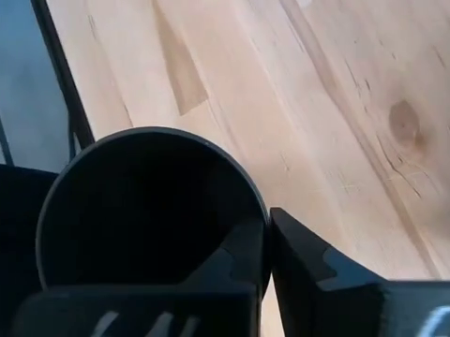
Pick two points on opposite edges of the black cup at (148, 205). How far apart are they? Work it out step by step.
Actual span ≈ 7.5 cm
Edge pixels: (42, 209), (262, 202)
Apparent span = √((262 - 42)² + (209 - 202)²) = 220 px
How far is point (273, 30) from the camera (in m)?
0.23
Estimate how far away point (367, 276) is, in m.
0.06
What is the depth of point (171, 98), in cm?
26.9
